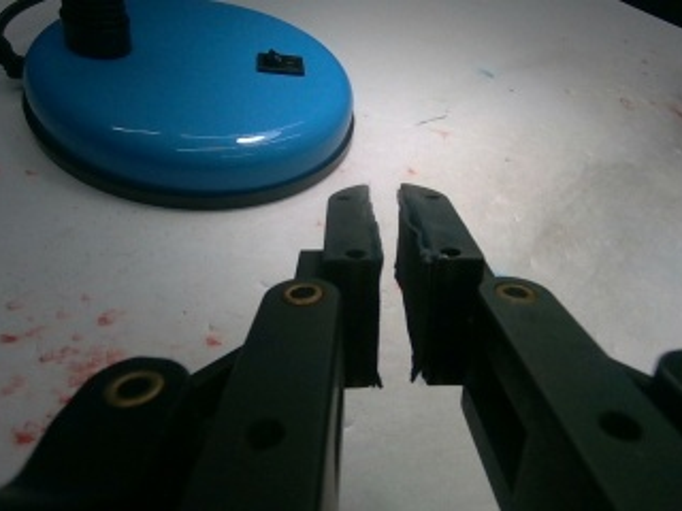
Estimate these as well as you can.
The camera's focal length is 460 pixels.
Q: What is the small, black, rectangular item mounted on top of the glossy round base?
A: A switch
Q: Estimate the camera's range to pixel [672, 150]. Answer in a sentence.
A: I'd say 28.4 centimetres.
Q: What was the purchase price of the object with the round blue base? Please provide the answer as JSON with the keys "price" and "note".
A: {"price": null, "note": "The price cannot be determined from the photograph."}
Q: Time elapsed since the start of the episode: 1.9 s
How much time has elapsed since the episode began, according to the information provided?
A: 1.9 seconds
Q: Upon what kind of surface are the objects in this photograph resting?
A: A white surface with red marks
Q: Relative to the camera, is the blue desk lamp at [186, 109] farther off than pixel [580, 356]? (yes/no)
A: yes
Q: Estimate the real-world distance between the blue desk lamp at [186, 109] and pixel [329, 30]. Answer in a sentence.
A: I get 16.5 centimetres.
